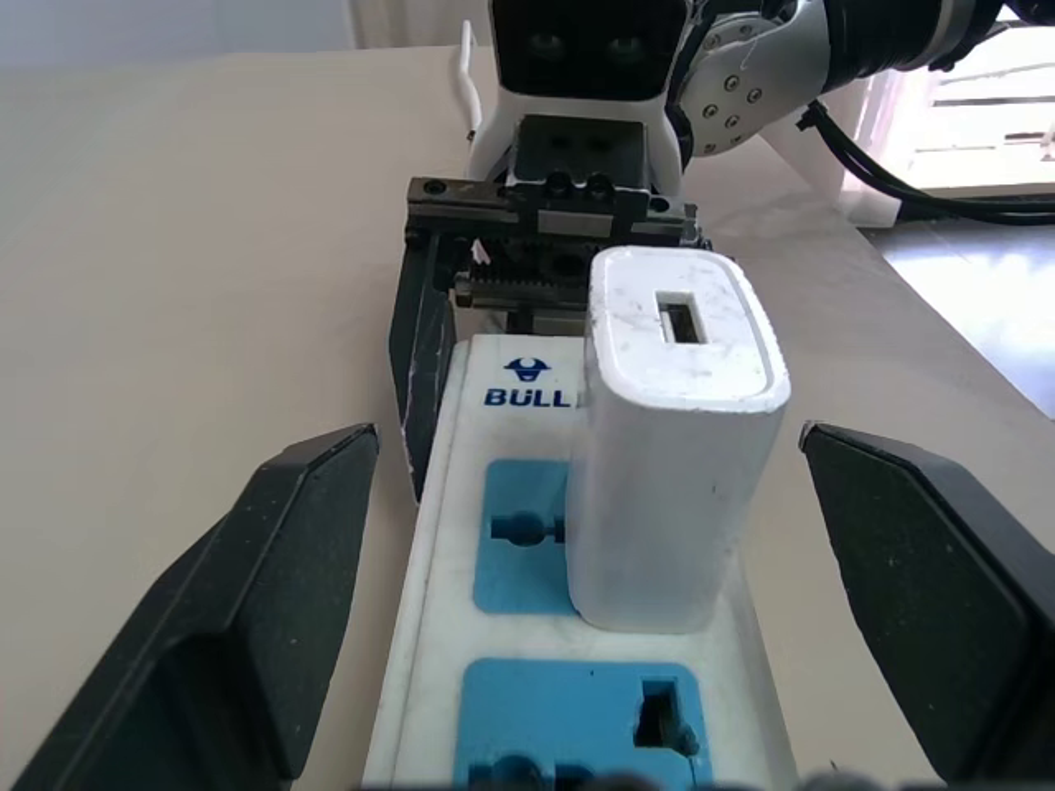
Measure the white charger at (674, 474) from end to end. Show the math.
Physical size ≈ 5.9 cm
Edges: (658, 632), (699, 250)
Size in the image = √((699 − 658)² + (632 − 250)²) = 384 px
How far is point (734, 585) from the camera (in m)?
0.107
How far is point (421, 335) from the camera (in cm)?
15.8
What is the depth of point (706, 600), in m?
0.094
